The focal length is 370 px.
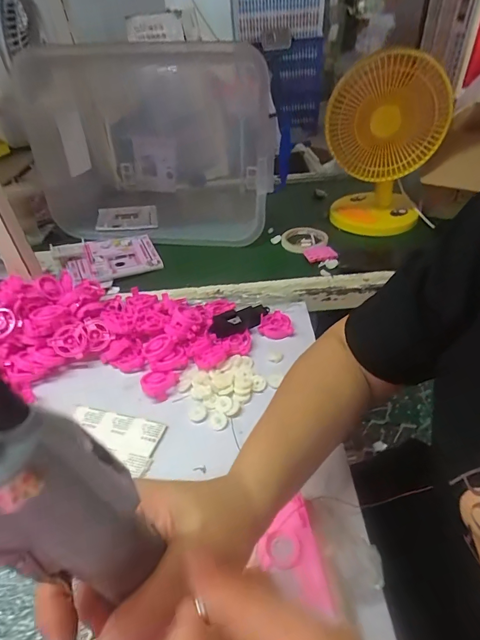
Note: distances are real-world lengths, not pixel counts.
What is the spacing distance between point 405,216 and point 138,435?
70.7 centimetres

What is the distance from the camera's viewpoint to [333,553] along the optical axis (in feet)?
1.084

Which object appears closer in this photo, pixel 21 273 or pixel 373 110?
pixel 21 273

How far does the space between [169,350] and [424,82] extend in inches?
24.49

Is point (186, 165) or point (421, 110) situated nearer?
point (421, 110)

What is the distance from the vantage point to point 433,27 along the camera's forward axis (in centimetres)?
162.0

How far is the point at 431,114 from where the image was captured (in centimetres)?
65.9

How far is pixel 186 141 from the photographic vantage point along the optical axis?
1148 mm

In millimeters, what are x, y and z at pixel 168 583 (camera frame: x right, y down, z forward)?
(-32, 119, 167)

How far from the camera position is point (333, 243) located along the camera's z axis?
0.802m

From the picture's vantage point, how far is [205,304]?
647mm

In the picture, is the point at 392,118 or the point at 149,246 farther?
the point at 149,246

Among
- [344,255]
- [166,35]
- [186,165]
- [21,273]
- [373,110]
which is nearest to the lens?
[21,273]

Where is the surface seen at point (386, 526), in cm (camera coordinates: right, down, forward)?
(15.4, 21.6, 39.1)

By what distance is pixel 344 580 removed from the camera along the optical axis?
0.319 m

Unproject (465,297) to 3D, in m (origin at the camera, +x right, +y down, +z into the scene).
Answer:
(0.154, -0.015, 0.253)

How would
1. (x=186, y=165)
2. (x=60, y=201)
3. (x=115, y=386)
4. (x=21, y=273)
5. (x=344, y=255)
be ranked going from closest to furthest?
(x=115, y=386) < (x=21, y=273) < (x=344, y=255) < (x=60, y=201) < (x=186, y=165)

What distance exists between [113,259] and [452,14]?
5.949 ft

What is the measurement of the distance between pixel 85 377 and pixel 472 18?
1.998 m

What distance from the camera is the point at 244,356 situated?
22.04 inches

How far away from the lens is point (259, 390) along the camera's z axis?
51.1cm

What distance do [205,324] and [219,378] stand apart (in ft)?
0.384

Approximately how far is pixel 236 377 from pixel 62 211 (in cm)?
78.8
